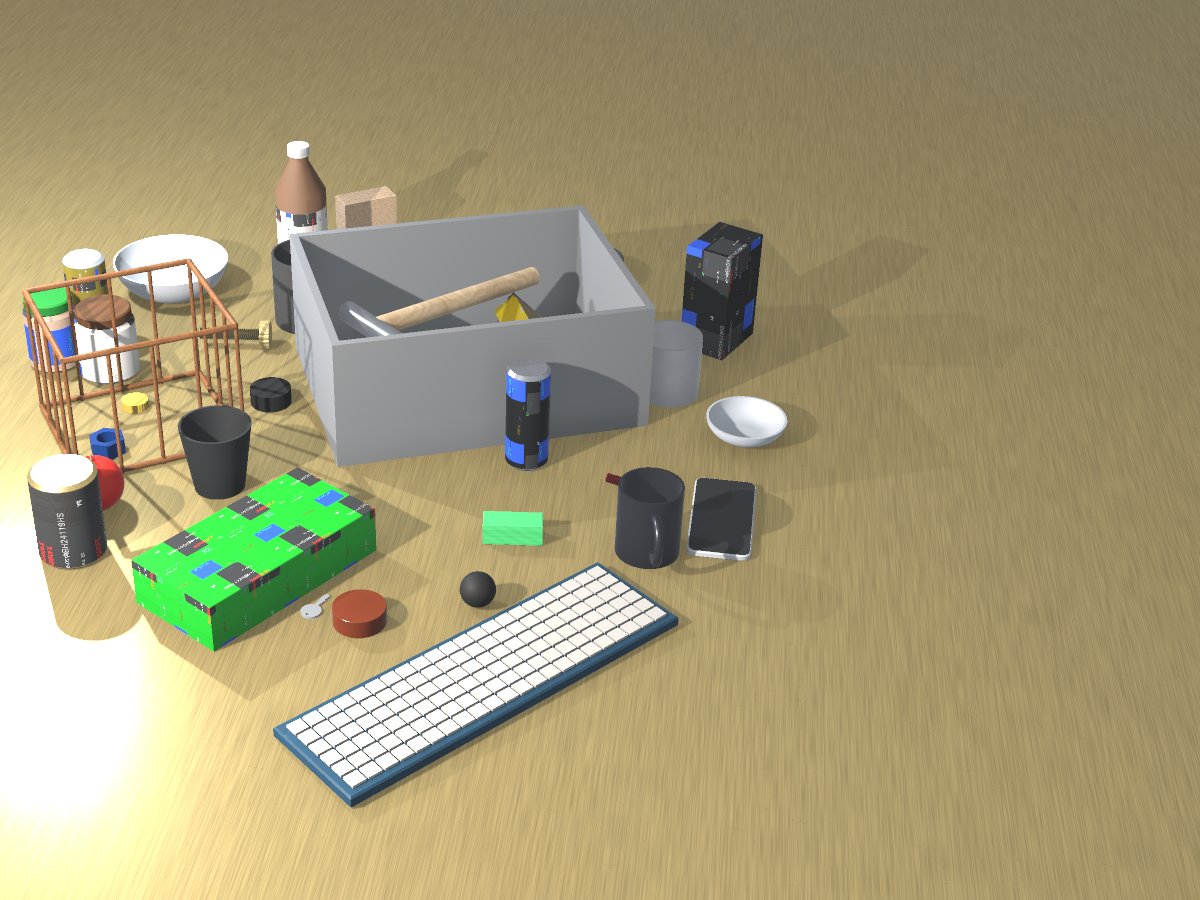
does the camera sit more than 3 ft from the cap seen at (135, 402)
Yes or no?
yes
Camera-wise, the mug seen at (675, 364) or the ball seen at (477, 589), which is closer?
The ball, by the look of it.
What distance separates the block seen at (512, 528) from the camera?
Around 6.7 ft.
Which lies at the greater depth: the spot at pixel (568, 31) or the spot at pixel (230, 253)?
The spot at pixel (568, 31) is the farther one.
